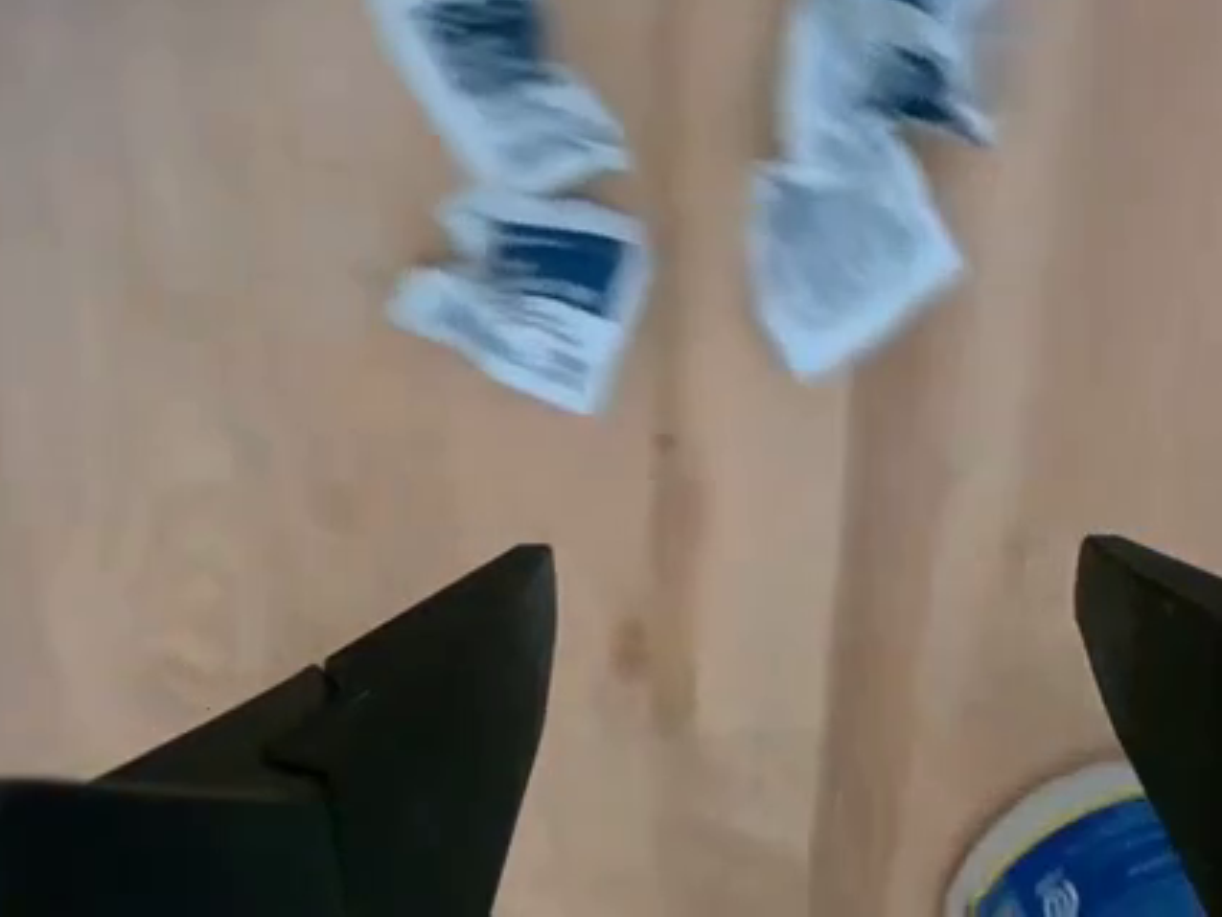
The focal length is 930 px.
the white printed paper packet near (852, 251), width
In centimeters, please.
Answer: approximately 4.4 cm
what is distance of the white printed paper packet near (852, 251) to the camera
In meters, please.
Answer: approximately 0.205 m
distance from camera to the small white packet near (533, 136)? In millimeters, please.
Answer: approximately 188 mm
